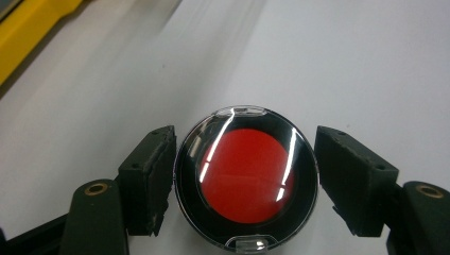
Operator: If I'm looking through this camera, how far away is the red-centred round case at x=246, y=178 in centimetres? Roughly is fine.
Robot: Roughly 8 centimeters.
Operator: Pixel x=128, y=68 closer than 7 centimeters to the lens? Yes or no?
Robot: No.
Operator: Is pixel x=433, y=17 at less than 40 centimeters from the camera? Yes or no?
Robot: Yes.
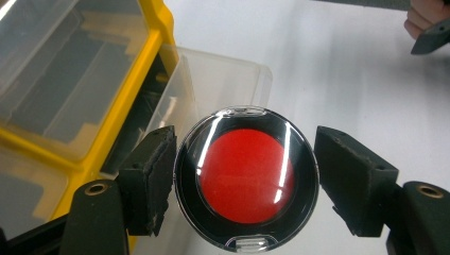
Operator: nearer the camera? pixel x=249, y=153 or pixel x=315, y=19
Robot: Pixel x=249, y=153.
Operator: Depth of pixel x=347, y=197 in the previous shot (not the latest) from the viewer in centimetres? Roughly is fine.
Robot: Roughly 8 centimeters.
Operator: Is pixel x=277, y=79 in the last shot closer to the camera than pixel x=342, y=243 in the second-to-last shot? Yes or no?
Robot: No.
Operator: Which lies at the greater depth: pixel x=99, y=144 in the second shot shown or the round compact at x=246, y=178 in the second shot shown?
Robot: Pixel x=99, y=144 in the second shot shown.
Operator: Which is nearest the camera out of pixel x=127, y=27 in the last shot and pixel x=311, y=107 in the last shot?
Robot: Pixel x=127, y=27 in the last shot.
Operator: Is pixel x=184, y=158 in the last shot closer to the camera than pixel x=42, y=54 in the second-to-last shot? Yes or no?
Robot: Yes.
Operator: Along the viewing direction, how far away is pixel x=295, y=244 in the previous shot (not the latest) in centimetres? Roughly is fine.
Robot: Roughly 12 centimeters.
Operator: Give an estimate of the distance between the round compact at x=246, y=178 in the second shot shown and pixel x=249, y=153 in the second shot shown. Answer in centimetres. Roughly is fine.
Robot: Roughly 1 centimeter.
